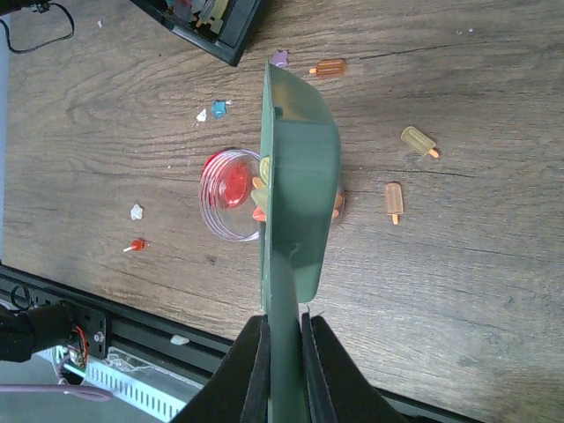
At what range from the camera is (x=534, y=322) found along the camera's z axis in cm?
25.3

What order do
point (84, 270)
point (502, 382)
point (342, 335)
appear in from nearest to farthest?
point (502, 382) < point (342, 335) < point (84, 270)

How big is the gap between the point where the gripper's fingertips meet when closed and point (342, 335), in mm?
253

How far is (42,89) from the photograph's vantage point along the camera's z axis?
0.589 m

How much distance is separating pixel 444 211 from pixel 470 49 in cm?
13.1

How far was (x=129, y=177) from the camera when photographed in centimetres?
47.7

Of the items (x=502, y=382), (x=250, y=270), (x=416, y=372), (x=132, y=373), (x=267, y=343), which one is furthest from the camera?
(x=132, y=373)

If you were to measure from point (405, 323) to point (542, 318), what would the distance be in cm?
9.8

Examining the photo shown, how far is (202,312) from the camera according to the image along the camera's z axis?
41.3 centimetres

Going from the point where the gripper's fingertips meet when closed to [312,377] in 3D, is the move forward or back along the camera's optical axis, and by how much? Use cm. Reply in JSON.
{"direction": "back", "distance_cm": 3.1}

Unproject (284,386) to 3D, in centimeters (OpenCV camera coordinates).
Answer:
(0.1, 3.7, 7.2)

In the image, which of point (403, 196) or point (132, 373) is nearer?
point (403, 196)

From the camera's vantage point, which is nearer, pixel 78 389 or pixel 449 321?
pixel 449 321

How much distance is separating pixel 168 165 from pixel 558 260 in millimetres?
406

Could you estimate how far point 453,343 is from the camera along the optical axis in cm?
28.0

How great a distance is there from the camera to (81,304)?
52.0cm

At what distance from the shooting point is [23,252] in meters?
0.625

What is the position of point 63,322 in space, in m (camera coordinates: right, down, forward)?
(-0.324, 0.165, 0.507)

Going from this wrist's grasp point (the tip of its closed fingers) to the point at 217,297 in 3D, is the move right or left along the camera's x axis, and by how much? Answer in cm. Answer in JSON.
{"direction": "left", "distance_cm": 7.5}

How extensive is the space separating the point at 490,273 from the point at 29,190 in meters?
0.712

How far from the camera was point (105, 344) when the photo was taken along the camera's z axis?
1.612ft

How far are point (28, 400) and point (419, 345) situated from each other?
69.5cm

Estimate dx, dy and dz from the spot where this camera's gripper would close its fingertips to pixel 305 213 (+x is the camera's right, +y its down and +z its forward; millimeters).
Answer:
(7, -34, 18)

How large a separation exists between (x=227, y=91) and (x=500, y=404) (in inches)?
15.37

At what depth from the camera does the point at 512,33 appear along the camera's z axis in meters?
0.259

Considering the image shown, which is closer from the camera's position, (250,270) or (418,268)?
(418,268)

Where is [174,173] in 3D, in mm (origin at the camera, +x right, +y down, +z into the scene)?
(-134, -48, 435)
